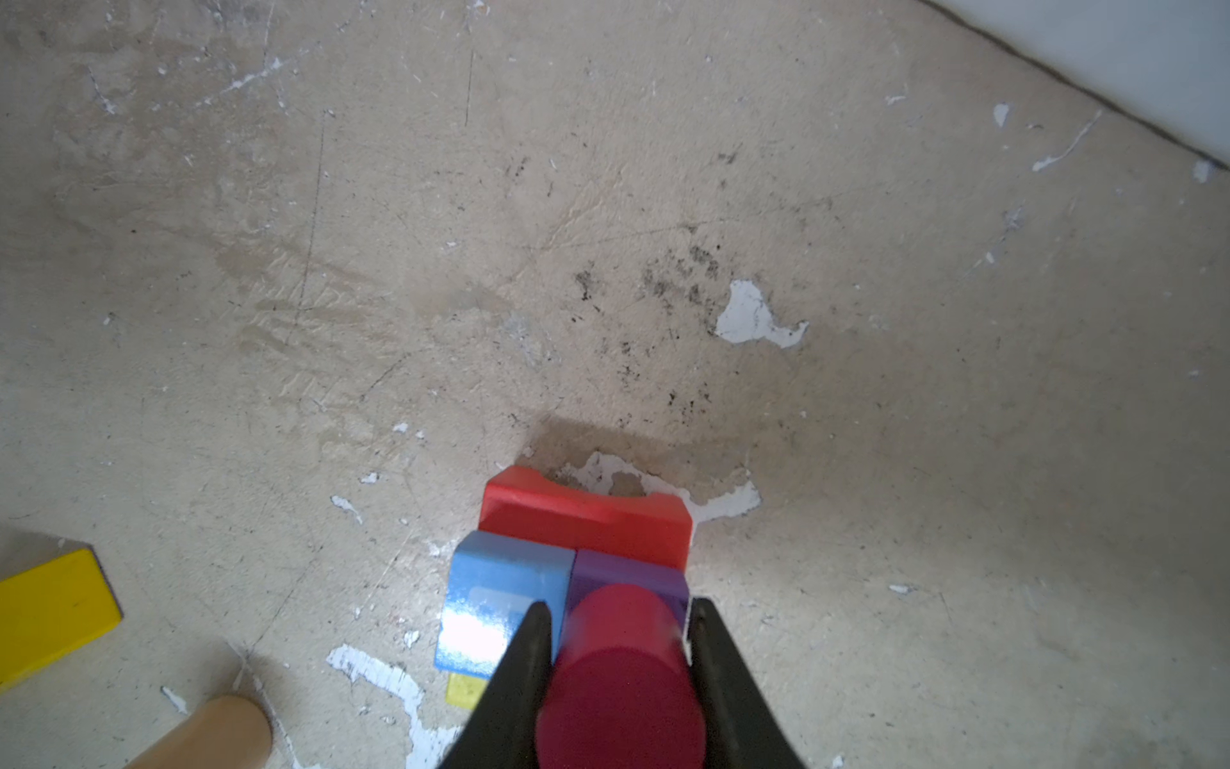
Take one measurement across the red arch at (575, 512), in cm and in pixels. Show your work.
Physical size ≈ 6.0 cm
Opposite edges: (484, 494), (692, 536)
Size in the image = √((692 - 484)² + (536 - 494)²) = 212 px
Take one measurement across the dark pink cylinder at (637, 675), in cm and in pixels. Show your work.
Physical size ≈ 2.3 cm
Opposite edges: (552, 675), (689, 675)
Size in the image = 689 - 552 = 137 px
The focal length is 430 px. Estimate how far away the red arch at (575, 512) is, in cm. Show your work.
Distance from the camera = focal length × physical size / size in the image = 430 × 6.0 / 212 = 12.2 cm
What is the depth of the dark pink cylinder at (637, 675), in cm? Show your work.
Distance from the camera = focal length × physical size / size in the image = 430 × 2.3 / 137 = 7.2 cm
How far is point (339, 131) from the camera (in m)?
0.16
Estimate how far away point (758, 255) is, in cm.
15.3
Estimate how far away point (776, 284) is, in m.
0.15
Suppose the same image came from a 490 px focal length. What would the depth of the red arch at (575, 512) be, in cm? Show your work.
Distance from the camera = focal length × physical size / size in the image = 490 × 6.0 / 212 = 13.9 cm
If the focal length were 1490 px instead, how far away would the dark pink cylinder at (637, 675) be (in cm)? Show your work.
Distance from the camera = focal length × physical size / size in the image = 1490 × 2.3 / 137 = 25.0 cm
